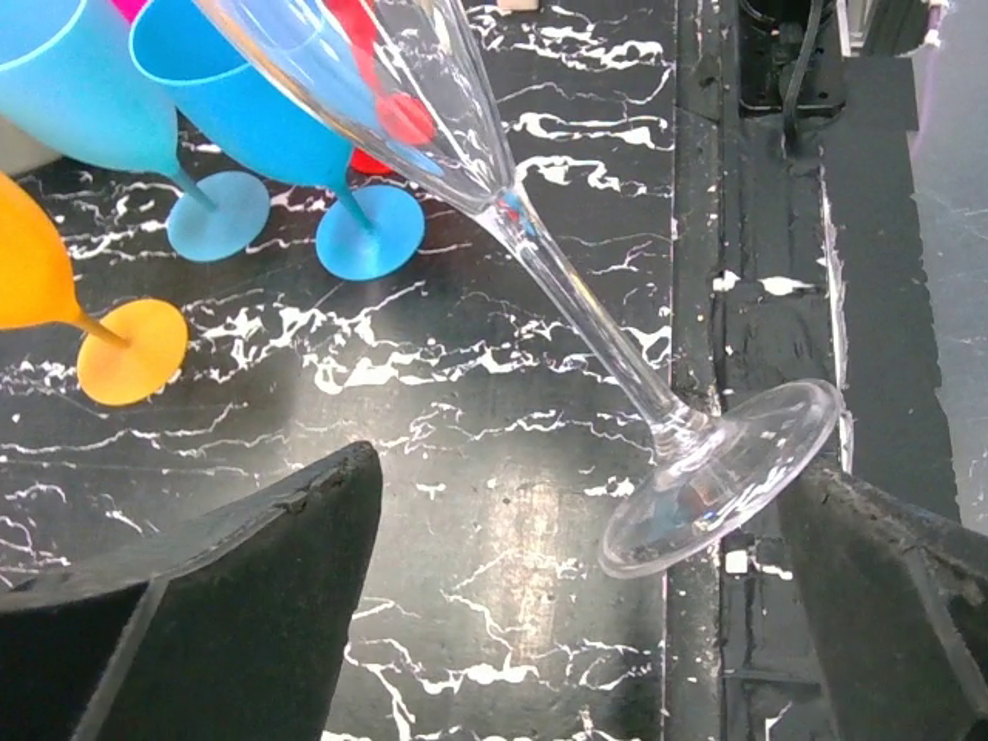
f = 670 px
my fingertips and the yellow goblet at (10, 289), less than 60 centimeters apart? Answer: yes
